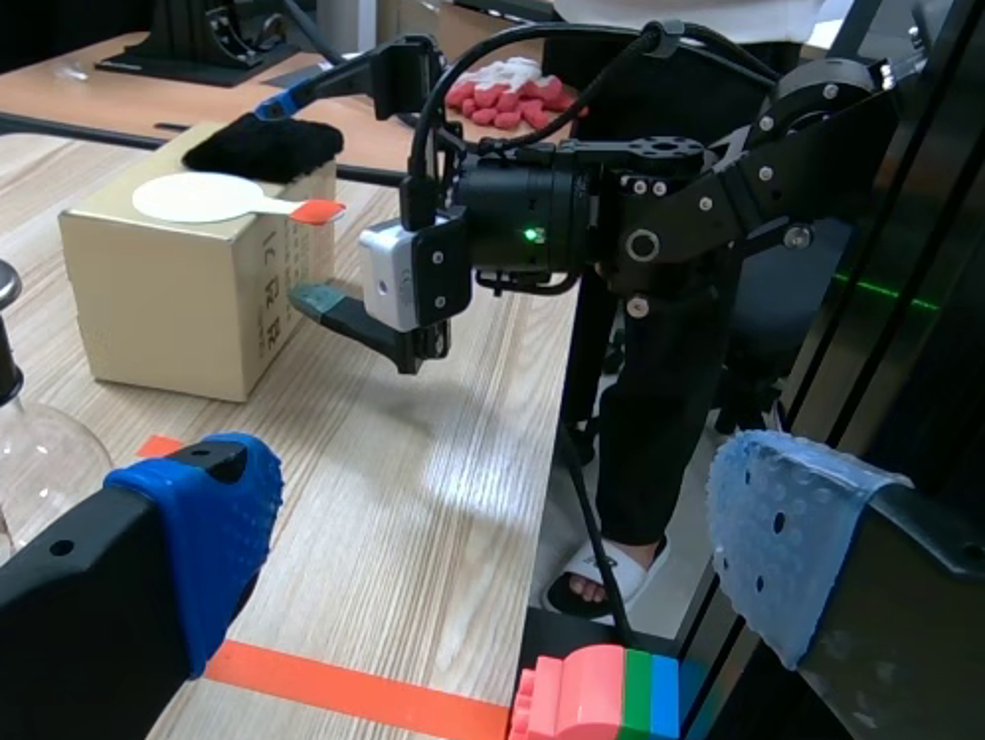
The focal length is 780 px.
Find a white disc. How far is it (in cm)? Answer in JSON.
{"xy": [179, 198], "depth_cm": 42.1}
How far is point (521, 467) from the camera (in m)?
0.429
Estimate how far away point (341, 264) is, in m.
0.605
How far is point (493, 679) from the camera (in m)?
0.320
